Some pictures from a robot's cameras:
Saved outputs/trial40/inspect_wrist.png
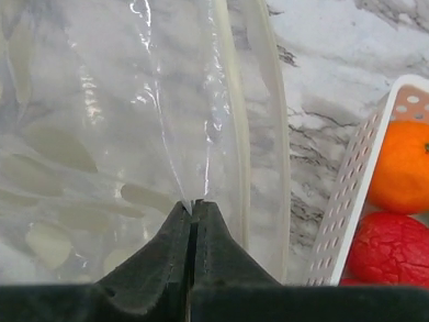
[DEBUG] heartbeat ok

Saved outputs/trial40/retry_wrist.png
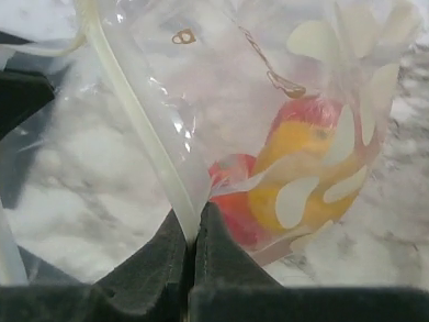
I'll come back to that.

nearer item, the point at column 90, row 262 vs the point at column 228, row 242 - the point at column 228, row 242
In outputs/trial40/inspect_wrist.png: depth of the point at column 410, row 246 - 29.4cm
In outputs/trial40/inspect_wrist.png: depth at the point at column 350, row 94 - 39.6cm
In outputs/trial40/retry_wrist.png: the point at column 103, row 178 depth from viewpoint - 47.6cm
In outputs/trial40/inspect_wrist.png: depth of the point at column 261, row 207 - 35.1cm
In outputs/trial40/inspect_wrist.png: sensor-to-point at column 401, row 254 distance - 29.3cm
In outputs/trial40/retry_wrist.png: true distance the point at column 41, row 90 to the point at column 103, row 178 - 28.1cm
